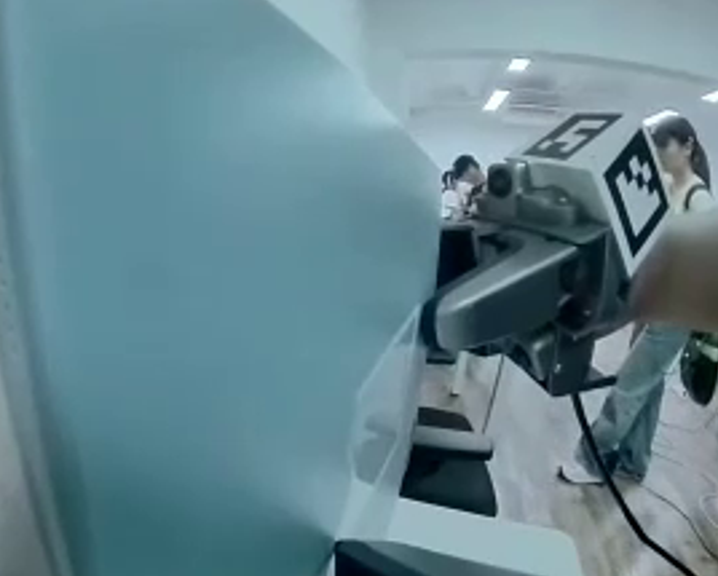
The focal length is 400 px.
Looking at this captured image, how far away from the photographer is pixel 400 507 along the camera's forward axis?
1.399 ft

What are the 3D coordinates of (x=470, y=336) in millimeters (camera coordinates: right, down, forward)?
(49, 20, 192)

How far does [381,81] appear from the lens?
2.689 metres

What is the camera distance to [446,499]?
97.2 cm

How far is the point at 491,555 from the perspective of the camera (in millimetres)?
377

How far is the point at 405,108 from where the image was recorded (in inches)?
107.18

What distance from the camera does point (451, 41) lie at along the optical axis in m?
2.645

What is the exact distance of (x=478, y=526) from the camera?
0.418 meters

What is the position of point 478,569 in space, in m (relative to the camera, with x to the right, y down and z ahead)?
(0.026, 0.048, 0.069)

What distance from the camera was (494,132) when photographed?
188.89 inches

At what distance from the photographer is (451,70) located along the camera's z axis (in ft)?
14.670
